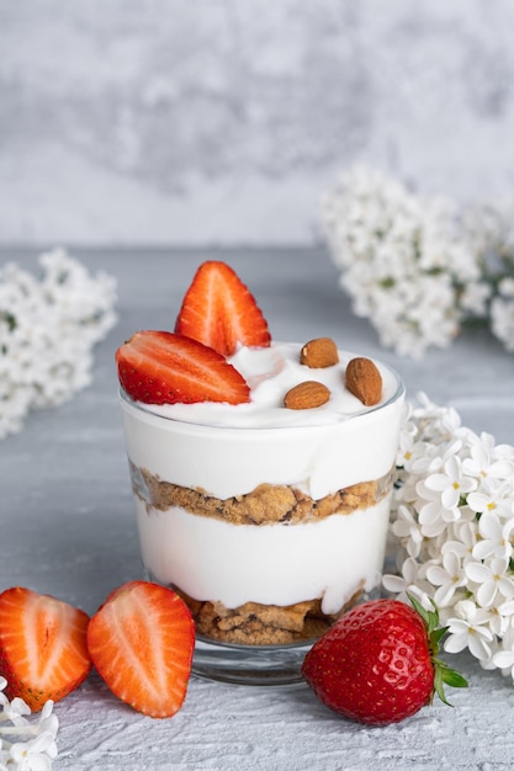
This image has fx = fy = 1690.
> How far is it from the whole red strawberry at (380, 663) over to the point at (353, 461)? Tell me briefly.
Looks like 57 mm.
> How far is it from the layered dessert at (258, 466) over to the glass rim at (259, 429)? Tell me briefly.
Looks like 10 mm.
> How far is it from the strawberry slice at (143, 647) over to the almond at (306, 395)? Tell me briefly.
Looks like 82 mm.
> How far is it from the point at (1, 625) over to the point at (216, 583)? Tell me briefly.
Looks like 61 mm.
